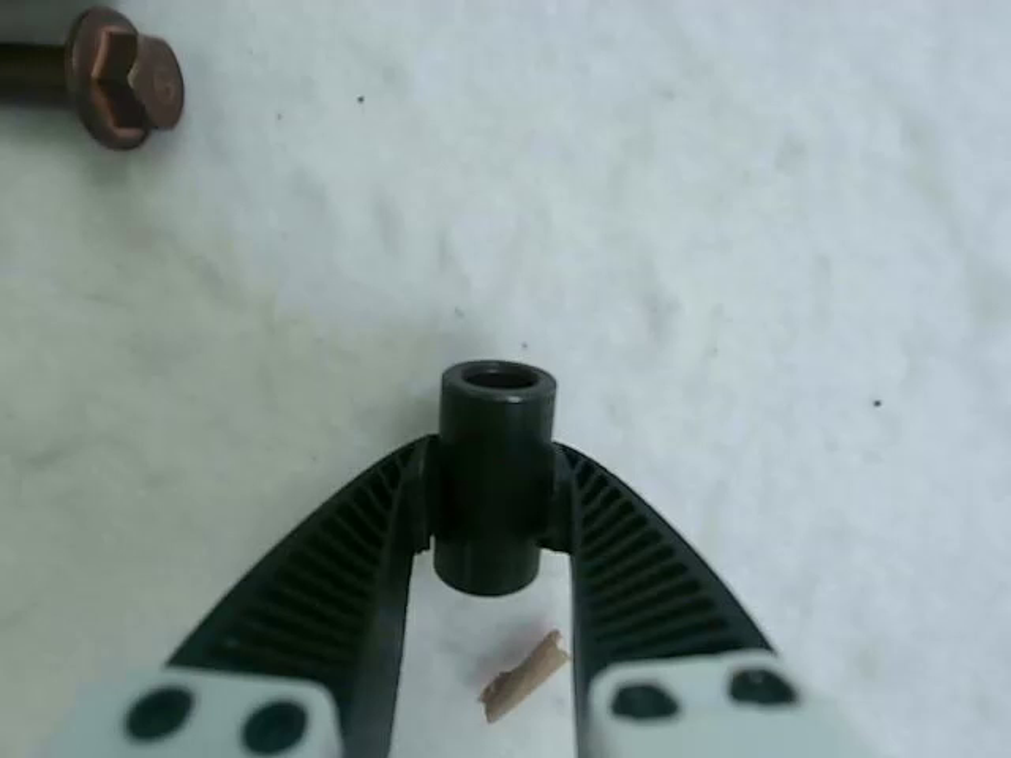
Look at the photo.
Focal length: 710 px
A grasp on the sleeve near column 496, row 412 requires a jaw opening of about 1.9 centimetres.
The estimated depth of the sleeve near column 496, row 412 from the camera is 11.0 centimetres.
